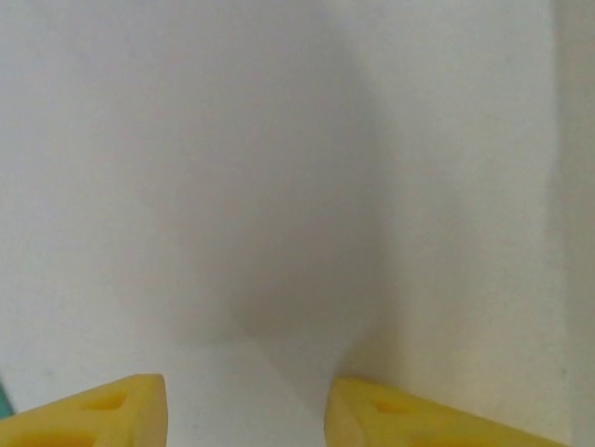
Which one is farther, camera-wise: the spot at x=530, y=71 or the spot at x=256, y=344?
The spot at x=256, y=344 is deeper.
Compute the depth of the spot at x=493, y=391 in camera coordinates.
About 8.3 centimetres.
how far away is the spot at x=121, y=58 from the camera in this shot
The camera is 8.5 centimetres from the spot at x=121, y=58.
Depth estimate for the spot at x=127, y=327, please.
Estimated at 10.6 centimetres.
